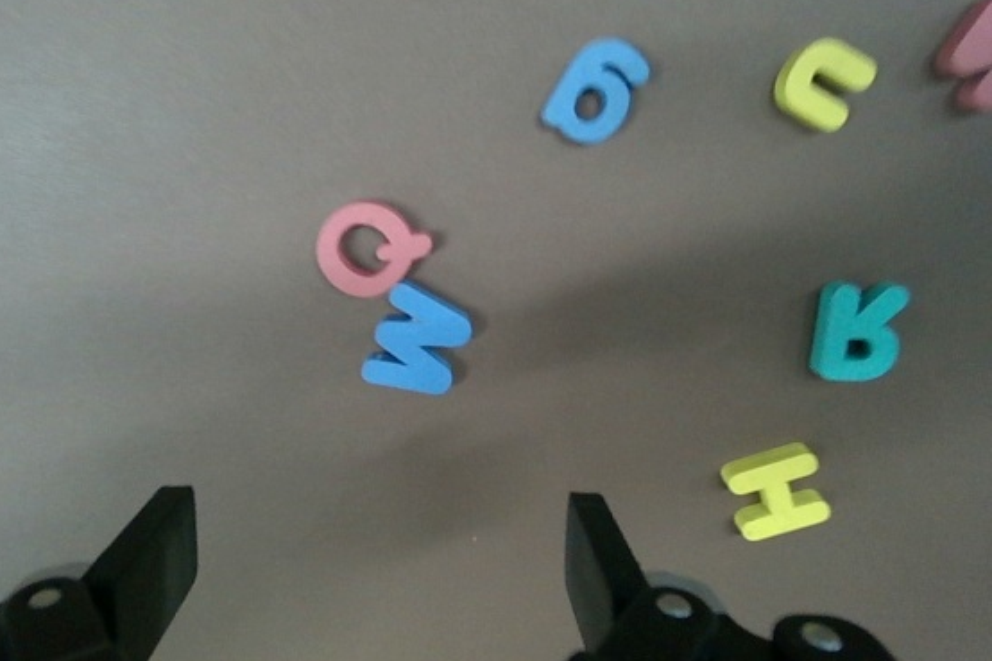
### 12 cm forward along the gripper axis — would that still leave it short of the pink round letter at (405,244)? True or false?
False.

